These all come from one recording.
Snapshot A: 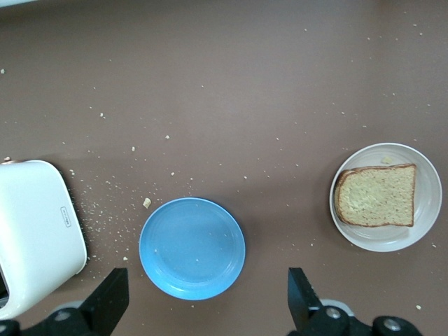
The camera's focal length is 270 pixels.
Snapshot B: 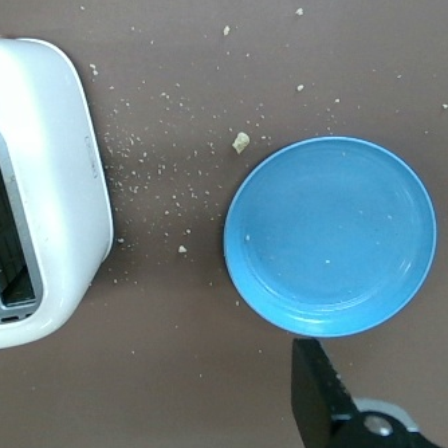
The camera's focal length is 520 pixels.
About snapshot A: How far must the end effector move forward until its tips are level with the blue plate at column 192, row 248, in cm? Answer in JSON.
{"result_cm": 34.6}

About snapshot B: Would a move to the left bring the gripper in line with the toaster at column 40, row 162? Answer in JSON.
{"result": true}

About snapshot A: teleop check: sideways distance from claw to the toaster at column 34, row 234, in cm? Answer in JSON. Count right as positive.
{"right_cm": -27.9}

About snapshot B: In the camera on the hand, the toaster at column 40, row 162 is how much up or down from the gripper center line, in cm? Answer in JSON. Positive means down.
{"down_cm": -4.0}

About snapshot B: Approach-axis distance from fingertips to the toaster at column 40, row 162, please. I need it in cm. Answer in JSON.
{"result_cm": 18.9}

